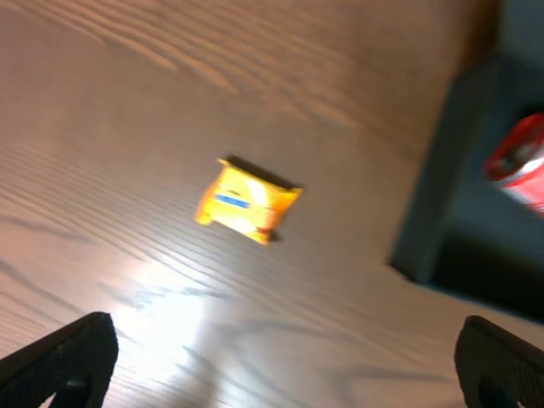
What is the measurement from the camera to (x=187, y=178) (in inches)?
13.78

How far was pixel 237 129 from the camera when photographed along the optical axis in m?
0.346

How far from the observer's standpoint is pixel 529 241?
0.332m

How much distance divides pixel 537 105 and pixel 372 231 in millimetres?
182

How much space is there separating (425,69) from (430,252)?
0.174 meters

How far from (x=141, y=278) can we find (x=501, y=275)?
0.339 metres

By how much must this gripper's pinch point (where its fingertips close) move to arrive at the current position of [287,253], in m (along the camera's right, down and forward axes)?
(0.012, 0.013, 0.252)

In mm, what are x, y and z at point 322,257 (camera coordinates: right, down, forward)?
(47, 51, 345)

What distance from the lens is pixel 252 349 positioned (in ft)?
1.154

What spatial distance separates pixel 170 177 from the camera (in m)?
0.351

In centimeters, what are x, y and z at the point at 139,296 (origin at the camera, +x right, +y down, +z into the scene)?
(-12.7, 8.9, 35.6)

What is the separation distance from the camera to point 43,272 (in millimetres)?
361

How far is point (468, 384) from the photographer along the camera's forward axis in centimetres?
8.9

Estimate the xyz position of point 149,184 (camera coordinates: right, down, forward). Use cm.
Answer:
(-11.6, -1.9, 35.2)

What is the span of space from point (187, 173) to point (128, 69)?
113 millimetres

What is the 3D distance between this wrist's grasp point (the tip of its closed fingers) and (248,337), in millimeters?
274

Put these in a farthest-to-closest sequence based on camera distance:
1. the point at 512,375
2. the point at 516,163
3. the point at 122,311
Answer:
the point at 122,311 > the point at 516,163 > the point at 512,375

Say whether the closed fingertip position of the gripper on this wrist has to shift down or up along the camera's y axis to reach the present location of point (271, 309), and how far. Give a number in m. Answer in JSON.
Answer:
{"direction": "down", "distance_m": 0.067}

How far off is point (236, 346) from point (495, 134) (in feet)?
1.030

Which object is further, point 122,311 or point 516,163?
point 122,311

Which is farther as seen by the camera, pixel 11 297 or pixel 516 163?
pixel 11 297

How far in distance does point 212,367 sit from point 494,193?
313mm

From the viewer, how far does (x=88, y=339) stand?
0.087 meters

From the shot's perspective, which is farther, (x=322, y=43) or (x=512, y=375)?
(x=322, y=43)

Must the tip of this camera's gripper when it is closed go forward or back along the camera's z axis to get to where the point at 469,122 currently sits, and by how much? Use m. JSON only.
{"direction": "forward", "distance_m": 0.173}

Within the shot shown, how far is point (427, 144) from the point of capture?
336 millimetres

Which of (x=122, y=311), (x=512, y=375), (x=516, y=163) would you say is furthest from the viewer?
(x=122, y=311)
